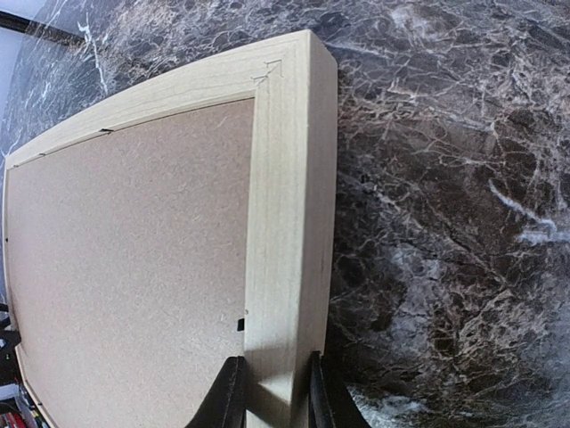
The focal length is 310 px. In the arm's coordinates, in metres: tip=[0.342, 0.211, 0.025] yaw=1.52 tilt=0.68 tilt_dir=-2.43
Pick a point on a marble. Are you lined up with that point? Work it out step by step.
Marble: at (448, 334)
Going straight down, the gripper lands at: (277, 369)
Gap right in the picture: about 0.053 m
Gap up in the picture: about 0.013 m
Picture right, in the arm's axes = (cos(yaw), sin(yaw)) = (cos(1.52), sin(1.52)) = (0.051, 0.999)
Picture up, in the arm's axes = (-sin(yaw), cos(yaw)) = (-0.999, 0.051)
Move = gap right * picture right + gap up * picture up = 0.053 * (0.051, 0.999) + 0.013 * (-0.999, 0.051) = (-0.010, 0.054) m
New position = tip + move = (0.342, 0.211) + (-0.010, 0.054) = (0.332, 0.265) m
Length of the move = sqrt((-0.010)^2 + 0.054^2) = 0.055 m
Lined up (within 0.02 m)? 0.055 >= 0.02, so no
